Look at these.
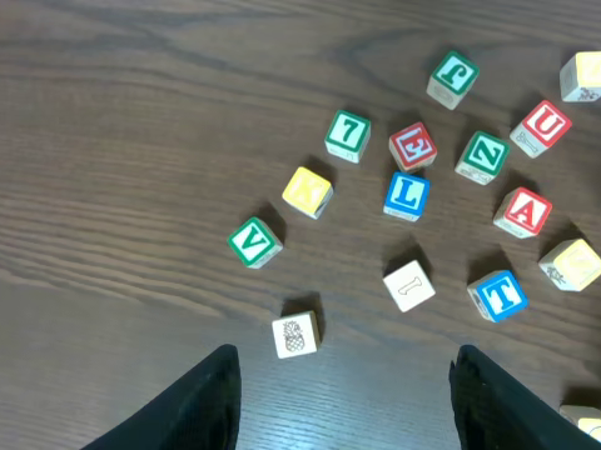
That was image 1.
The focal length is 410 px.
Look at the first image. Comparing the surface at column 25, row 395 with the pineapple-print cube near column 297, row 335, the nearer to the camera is the pineapple-print cube near column 297, row 335.
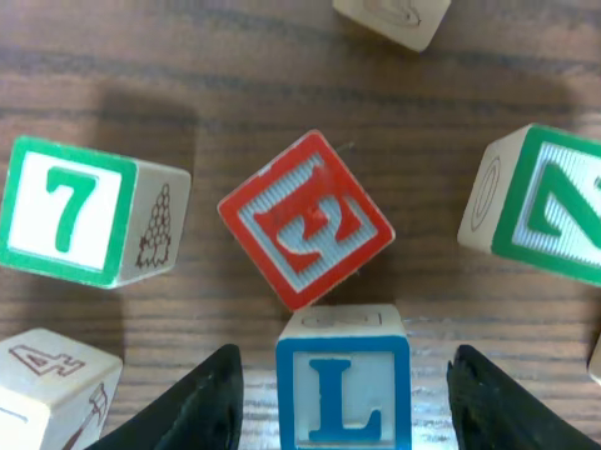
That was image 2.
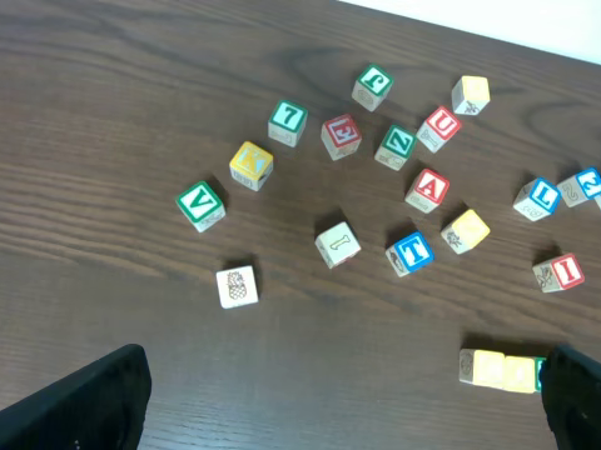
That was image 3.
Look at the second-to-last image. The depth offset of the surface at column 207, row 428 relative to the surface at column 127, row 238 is -0.02 m.
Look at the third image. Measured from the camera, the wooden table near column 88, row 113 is 0.42 m away.
